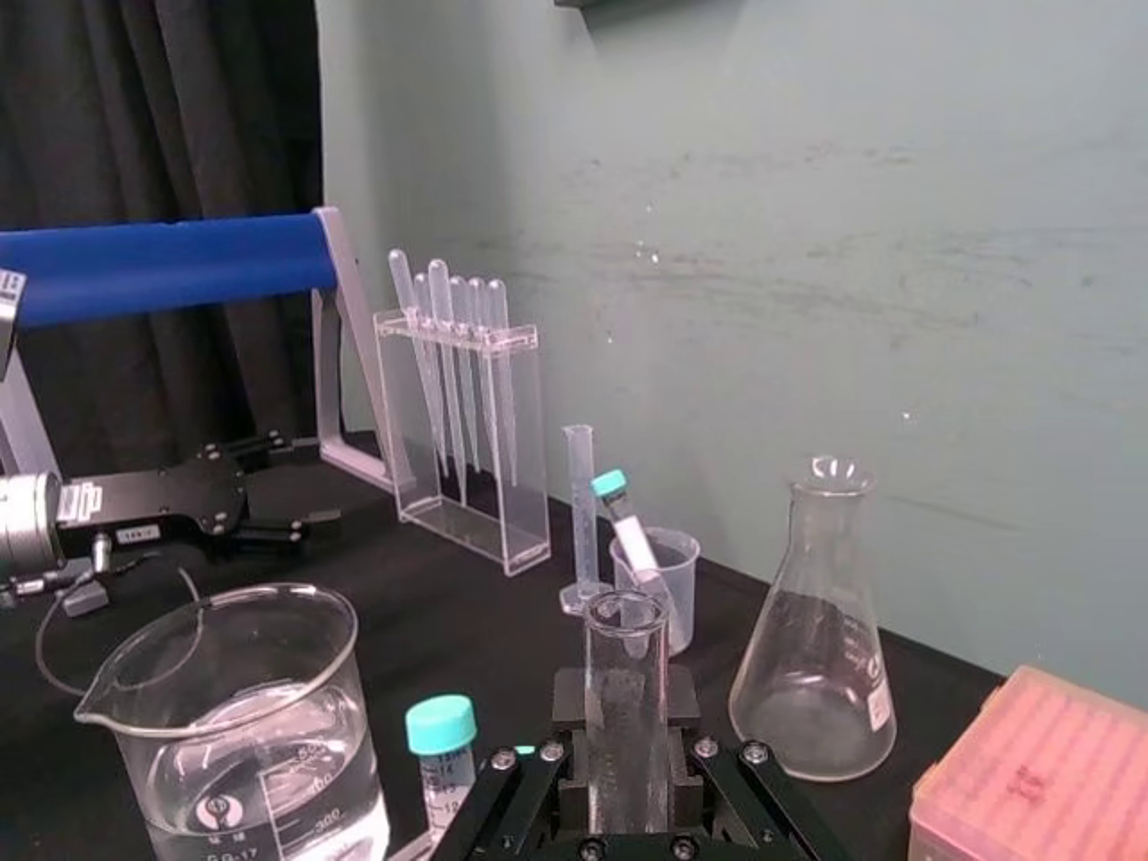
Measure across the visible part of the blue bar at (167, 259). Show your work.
True size ≈ 7.1 cm
Edges: (165, 225), (170, 310)
Size in the image = √((170 − 165)² + (310 − 225)²) = 85 px
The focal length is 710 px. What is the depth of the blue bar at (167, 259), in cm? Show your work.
Depth = focal length × true size ÷ size in the image = 710 × 7.1 ÷ 85 = 59.3 cm
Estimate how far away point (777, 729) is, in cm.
35.2
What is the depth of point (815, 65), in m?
0.67
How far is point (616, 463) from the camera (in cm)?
104.4
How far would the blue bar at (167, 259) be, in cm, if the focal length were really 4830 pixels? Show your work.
Depth = focal length × true size ÷ size in the image = 4830 × 7.1 ÷ 85 = 403.4 cm
